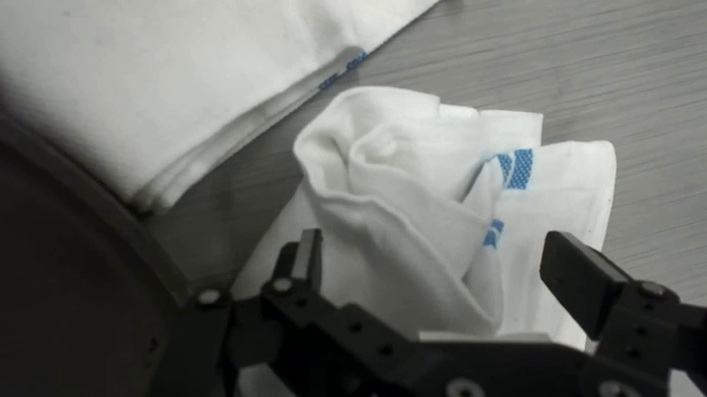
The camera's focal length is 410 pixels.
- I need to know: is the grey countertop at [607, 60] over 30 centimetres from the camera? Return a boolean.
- false
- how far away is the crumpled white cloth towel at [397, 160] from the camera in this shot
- The depth is 15.9 centimetres.
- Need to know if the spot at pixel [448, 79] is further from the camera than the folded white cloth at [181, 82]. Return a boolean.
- true
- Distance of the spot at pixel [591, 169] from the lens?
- Roughly 18.3 centimetres from the viewpoint.
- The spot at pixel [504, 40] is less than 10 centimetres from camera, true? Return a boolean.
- false
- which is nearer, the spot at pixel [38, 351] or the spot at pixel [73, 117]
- The spot at pixel [73, 117] is in front.
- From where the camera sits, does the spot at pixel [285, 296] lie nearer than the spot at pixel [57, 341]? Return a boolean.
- true
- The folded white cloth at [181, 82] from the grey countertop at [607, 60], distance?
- ~18.7 centimetres
